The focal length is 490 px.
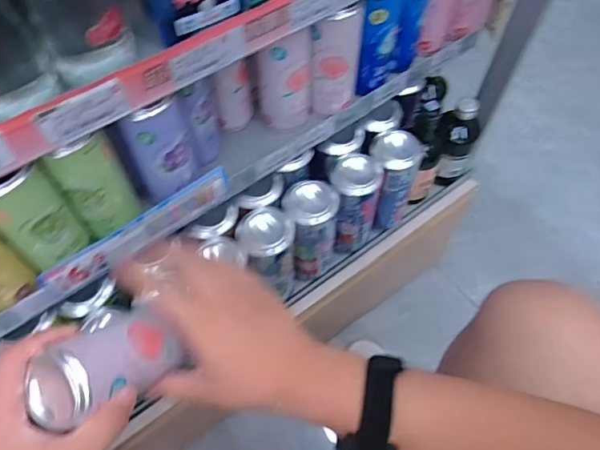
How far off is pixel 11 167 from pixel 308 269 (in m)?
0.42

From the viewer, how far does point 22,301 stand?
472 millimetres

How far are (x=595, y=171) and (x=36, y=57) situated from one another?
1.29m

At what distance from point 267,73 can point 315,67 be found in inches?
2.18

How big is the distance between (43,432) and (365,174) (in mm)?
430

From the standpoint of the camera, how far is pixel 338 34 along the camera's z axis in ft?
1.70

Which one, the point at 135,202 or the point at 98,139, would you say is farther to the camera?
the point at 135,202

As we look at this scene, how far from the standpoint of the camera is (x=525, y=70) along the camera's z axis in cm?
139.7

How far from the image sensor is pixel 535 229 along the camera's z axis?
3.834 feet

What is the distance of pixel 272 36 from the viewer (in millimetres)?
435

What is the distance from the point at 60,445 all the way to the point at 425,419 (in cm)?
23.9

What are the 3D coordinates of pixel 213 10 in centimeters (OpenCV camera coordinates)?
(-6.8, -16.8, 38.7)

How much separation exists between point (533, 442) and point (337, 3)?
0.40 meters

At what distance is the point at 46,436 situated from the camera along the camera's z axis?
310mm

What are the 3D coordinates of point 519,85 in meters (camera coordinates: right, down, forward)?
(0.611, -0.389, 1.352)

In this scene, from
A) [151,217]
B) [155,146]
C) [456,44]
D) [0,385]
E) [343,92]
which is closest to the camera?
[0,385]

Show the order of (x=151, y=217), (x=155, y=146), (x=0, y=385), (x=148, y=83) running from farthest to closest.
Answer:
(x=151, y=217) > (x=155, y=146) > (x=148, y=83) > (x=0, y=385)

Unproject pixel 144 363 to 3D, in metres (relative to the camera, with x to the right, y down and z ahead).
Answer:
(-0.113, 0.101, 0.362)

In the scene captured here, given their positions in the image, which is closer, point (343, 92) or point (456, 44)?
point (343, 92)

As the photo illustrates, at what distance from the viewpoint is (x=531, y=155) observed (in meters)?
1.29

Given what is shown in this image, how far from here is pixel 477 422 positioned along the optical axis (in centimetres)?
33.6

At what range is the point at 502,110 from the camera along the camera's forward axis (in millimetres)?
1340

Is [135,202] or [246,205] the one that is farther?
[246,205]
